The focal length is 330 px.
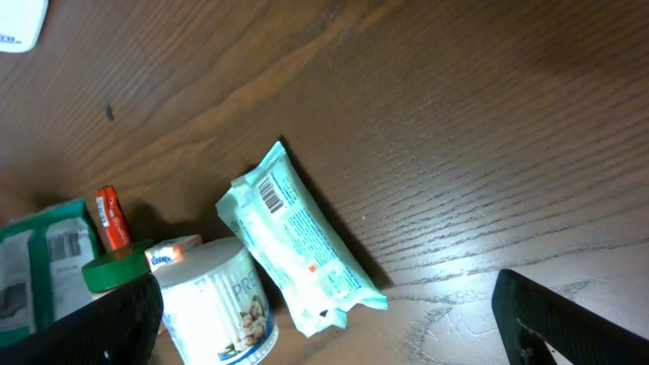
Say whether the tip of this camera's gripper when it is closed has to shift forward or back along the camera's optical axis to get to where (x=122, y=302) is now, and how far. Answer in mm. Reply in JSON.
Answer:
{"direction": "back", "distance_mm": 19}

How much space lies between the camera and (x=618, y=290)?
6.67 inches

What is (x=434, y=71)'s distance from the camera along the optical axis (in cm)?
18.0

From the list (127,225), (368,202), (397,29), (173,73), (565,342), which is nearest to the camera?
(565,342)

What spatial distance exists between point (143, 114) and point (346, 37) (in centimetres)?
20.4

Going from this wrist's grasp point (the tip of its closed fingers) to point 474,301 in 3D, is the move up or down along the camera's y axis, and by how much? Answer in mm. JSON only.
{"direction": "down", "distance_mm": 41}

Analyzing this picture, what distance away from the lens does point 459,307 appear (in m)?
0.211

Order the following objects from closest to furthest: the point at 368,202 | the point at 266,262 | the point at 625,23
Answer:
the point at 625,23 < the point at 368,202 < the point at 266,262

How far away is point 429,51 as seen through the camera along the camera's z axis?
0.583 ft

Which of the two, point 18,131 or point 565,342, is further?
point 18,131

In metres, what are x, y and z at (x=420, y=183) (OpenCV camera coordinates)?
(0.060, 0.001, 0.200)

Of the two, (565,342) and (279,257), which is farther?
(279,257)

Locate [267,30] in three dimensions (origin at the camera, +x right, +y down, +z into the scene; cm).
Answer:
(-3.6, -10.0, 21.8)

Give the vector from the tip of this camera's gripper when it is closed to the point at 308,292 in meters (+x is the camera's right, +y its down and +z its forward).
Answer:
(-0.009, 0.043, 0.137)

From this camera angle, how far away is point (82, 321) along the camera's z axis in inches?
2.55

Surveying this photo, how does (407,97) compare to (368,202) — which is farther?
(368,202)

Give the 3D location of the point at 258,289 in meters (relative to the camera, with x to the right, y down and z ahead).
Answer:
(-0.049, 0.083, 0.253)

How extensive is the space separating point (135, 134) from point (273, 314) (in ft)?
0.686

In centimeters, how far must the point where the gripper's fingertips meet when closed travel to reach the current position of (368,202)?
13.0

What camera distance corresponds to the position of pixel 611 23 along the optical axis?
0.143m

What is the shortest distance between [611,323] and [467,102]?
0.133 meters

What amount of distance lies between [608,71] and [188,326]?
28.1cm

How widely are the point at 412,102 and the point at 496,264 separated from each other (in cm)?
10.7

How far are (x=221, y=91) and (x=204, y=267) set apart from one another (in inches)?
5.16

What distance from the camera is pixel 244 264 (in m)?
0.244

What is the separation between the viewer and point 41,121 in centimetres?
37.8

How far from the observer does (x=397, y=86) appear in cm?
19.1
